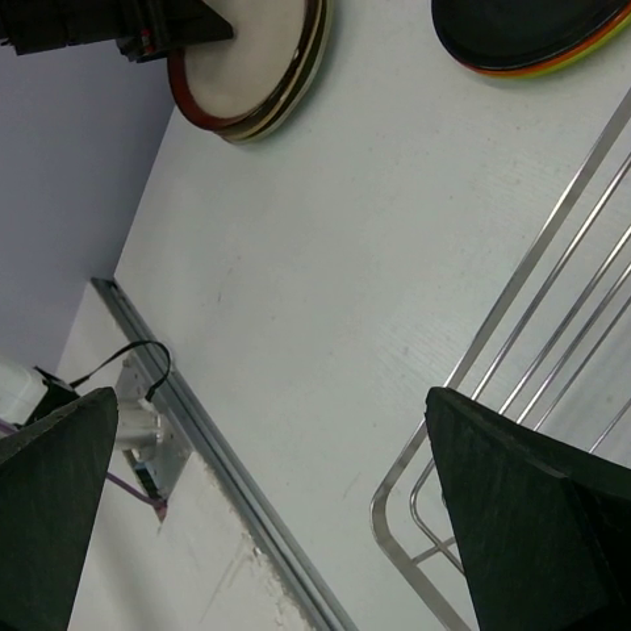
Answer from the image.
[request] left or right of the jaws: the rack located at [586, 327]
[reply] Right, that's it.
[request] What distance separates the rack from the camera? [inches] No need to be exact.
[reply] Roughly 12 in from the viewpoint.
